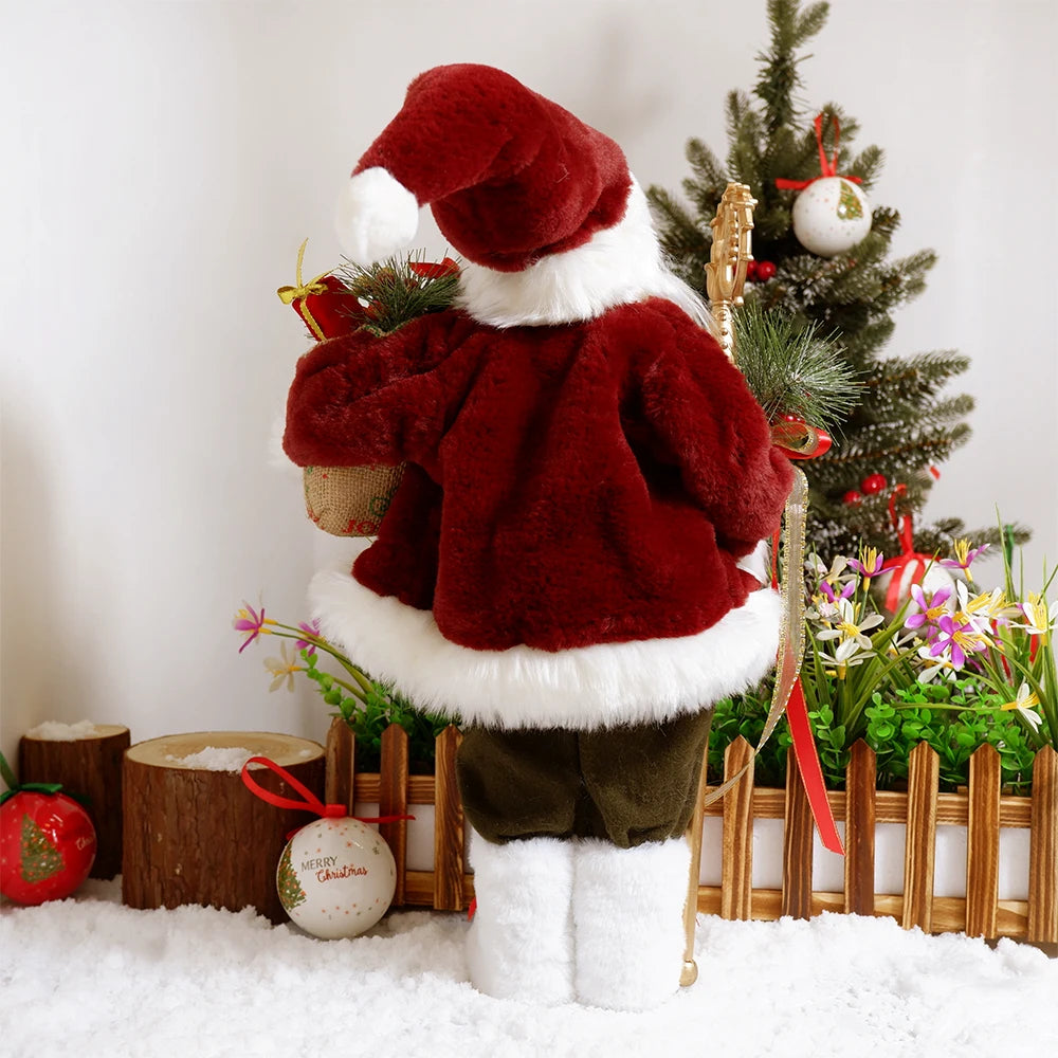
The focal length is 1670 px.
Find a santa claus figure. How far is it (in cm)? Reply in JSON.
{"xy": [551, 528], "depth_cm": 73.9}
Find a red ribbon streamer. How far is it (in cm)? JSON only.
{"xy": [806, 745], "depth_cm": 84.2}
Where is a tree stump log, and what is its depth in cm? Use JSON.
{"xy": [211, 820], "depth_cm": 88.4}
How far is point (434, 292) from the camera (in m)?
0.80
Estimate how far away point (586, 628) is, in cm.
73.5
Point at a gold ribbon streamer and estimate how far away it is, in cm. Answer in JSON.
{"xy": [788, 623], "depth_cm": 81.9}
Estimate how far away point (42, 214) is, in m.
0.94
